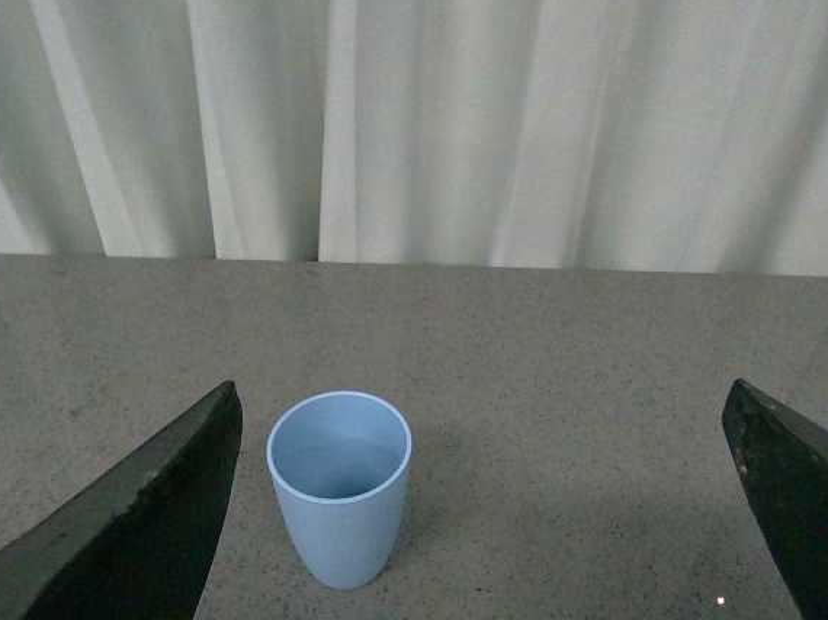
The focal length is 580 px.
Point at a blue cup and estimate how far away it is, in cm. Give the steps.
Position in the image: (340, 446)
Edges: (323, 583), (345, 391)
Apparent span = sqrt((345 - 323)^2 + (583 - 391)^2) = 193 px
True span: about 11.4 cm
Distance from the camera = focal length * true span / apparent span = 580 * 11.4 / 193 = 34.3 cm
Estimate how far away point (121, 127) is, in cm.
61.8
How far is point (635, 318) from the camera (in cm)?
61.7
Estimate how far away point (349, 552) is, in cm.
31.9
